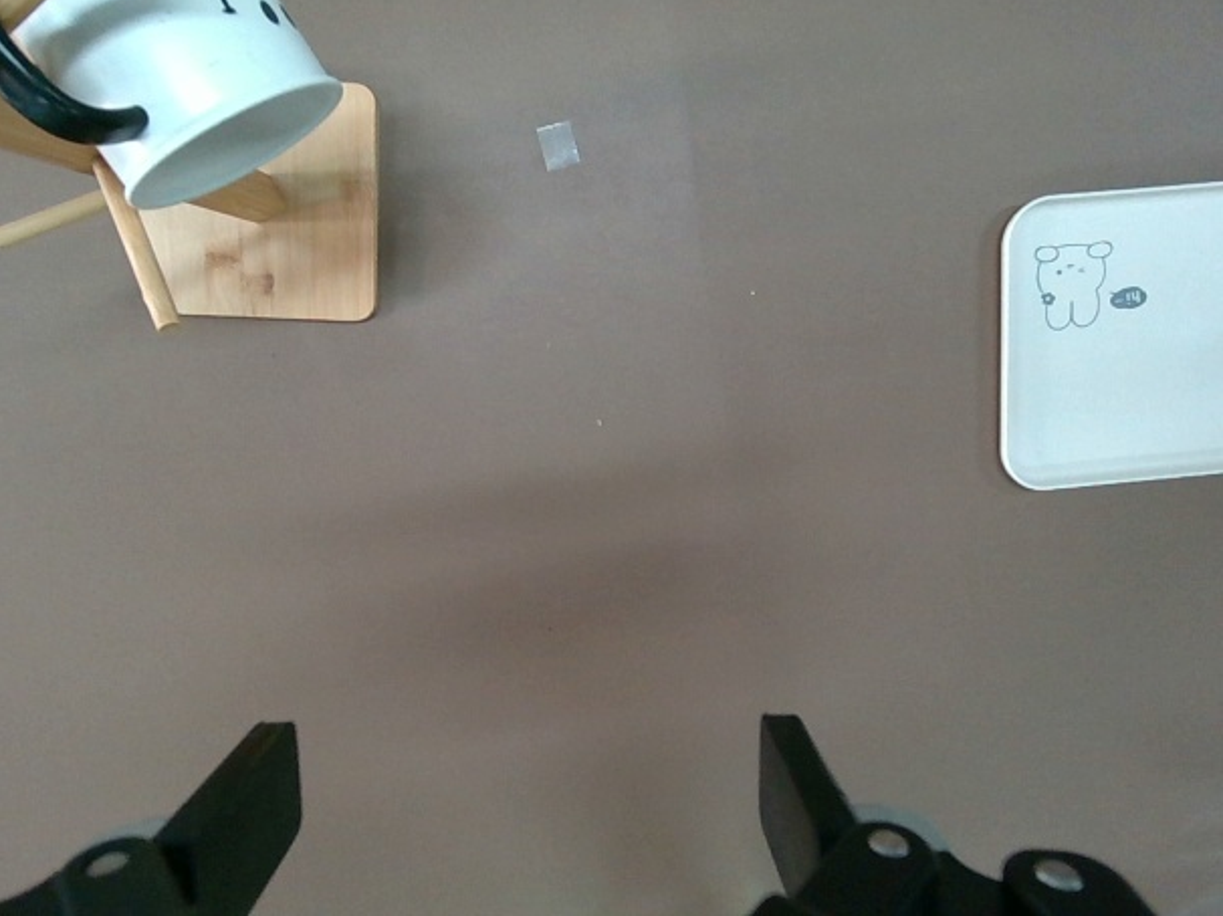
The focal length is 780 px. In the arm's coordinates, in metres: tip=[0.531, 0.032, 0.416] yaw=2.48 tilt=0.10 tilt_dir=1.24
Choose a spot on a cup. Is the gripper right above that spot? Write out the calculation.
Cup: pixel (166, 57)
Going straight down, the gripper lands at: (550, 421)
Error right in the picture ≈ -0.122 m
Error up in the picture ≈ 0.173 m
Picture right, in the arm's axes = (cos(yaw), sin(yaw)) = (cos(2.48), sin(2.48)) = (-0.789, 0.614)
Picture up, in the arm's axes = (-sin(yaw), cos(yaw)) = (-0.614, -0.789)
Move = error right × picture right + error up × picture up = -0.122 × (-0.789, 0.614) + 0.173 × (-0.614, -0.789) = (-0.010, -0.211) m
Goal = tip + move = (0.531, 0.032) + (-0.010, -0.211) = (0.521, -0.179) m
Distance to move = √((-0.010)² + (-0.211)²) = 0.211 m
Lined up (within 0.02 m)? 0.211 ≥ 0.02, so no
